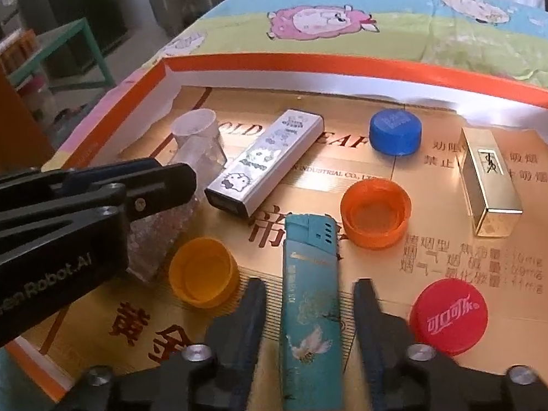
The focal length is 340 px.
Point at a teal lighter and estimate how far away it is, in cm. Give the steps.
Position in the image: (311, 319)
Edges: (281, 316), (340, 314)
Size in the image = √((340 - 281)² + (316 - 314)²) = 59 px
Physical size ≈ 2.2 cm
Distance = focal length · physical size / size in the image = 340 · 2.2 / 59 = 12.7 cm
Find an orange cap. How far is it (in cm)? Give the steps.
Position in the image: (375, 213)
Edges: (375, 178), (375, 250)
Size in the image = 250 - 178 = 72 px
Physical size ≈ 3.2 cm
Distance = focal length · physical size / size in the image = 340 · 3.2 / 72 = 15.1 cm
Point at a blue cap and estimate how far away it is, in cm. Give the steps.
Position in the image: (396, 132)
Edges: (368, 133), (421, 133)
Size in the image = 421 - 368 = 53 px
Physical size ≈ 2.9 cm
Distance = focal length · physical size / size in the image = 340 · 2.9 / 53 = 18.6 cm
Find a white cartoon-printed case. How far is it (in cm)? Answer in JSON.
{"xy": [264, 162], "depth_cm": 16.5}
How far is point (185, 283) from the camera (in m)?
0.14
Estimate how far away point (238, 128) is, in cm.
21.2
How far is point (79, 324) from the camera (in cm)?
13.6
